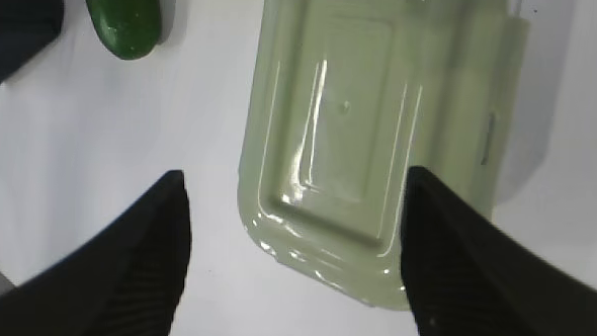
Q: Measure the gap from the fingertips to the lunch box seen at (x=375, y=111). (in m)
A: 0.081 m
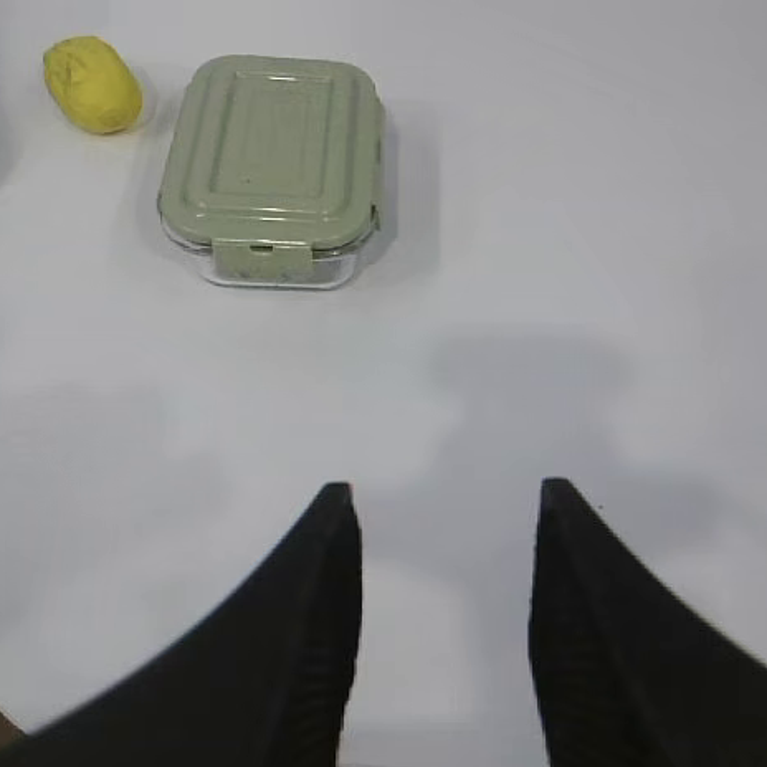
Q: Measure the gap from the fingertips to the lunch box seen at (x=273, y=167). (in m)
A: 0.321 m
